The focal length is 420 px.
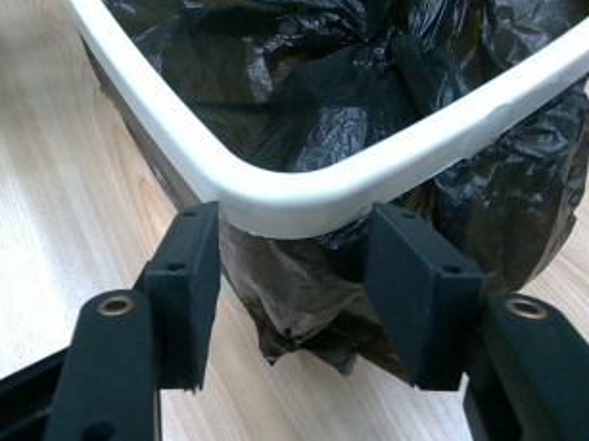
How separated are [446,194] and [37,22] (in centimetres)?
35.7

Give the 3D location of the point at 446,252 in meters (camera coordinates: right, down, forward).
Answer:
(0.028, 0.006, 0.080)

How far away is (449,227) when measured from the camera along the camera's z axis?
116 mm

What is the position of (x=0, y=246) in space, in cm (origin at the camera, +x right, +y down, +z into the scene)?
(-17.8, 1.6, 23.5)

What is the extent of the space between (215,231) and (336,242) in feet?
0.099

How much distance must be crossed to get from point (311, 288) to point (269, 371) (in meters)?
0.118

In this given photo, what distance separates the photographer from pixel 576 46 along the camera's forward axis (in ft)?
0.404

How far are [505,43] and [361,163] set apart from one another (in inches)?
3.61

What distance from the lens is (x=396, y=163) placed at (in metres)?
0.096

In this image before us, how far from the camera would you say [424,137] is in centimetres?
11.5

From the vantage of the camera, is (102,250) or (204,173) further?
(102,250)

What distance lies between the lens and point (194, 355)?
0.242 ft

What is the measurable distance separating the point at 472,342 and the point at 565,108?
0.268 ft

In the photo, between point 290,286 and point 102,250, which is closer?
point 290,286

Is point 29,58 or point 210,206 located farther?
point 29,58

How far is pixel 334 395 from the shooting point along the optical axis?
223 mm

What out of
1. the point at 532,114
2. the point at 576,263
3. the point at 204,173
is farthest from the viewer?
the point at 576,263

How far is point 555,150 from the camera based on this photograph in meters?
0.126

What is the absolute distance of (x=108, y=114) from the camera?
0.287 meters

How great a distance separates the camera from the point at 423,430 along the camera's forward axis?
22.1cm

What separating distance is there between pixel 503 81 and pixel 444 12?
5.8 centimetres

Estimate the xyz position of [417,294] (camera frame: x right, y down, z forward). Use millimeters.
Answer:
(22, 13, 78)

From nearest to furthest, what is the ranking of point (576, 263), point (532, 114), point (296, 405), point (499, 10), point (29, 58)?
1. point (532, 114)
2. point (499, 10)
3. point (296, 405)
4. point (576, 263)
5. point (29, 58)
